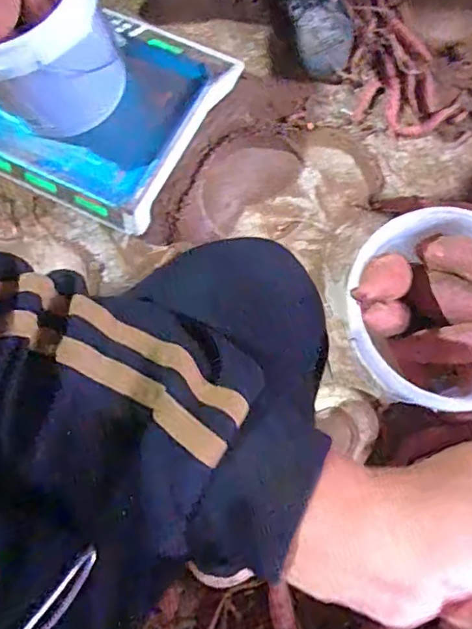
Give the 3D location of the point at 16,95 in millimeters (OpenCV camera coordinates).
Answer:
(-249, -259, 592)

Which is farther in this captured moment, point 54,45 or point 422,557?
point 54,45

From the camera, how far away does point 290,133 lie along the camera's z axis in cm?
75.3

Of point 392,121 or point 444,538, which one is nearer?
point 444,538

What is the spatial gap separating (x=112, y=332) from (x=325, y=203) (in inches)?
21.33

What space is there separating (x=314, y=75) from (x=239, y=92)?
0.12 metres

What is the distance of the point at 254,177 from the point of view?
753 millimetres

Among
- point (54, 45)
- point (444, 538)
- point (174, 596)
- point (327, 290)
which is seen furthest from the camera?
point (327, 290)

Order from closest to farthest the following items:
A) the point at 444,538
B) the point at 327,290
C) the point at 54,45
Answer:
the point at 444,538, the point at 54,45, the point at 327,290

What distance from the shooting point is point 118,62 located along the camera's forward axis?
0.61 m

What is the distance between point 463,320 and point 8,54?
0.55m

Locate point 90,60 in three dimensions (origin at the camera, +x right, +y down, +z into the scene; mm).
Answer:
(-162, -294, 564)

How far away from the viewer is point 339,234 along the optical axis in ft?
2.34

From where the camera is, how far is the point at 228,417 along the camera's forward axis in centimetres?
23.4

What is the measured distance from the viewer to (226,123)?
77.2 cm

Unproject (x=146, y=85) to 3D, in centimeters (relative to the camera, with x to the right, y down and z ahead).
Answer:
(-12.1, -32.3, 68.3)

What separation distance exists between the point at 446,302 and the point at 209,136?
443mm

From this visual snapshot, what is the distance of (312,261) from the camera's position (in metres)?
0.72

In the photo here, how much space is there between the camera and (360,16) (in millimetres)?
717

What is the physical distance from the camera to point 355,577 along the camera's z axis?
0.22 metres

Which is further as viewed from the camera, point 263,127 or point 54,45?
point 263,127

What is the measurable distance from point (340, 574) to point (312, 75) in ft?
2.39

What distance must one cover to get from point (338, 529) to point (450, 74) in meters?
0.75
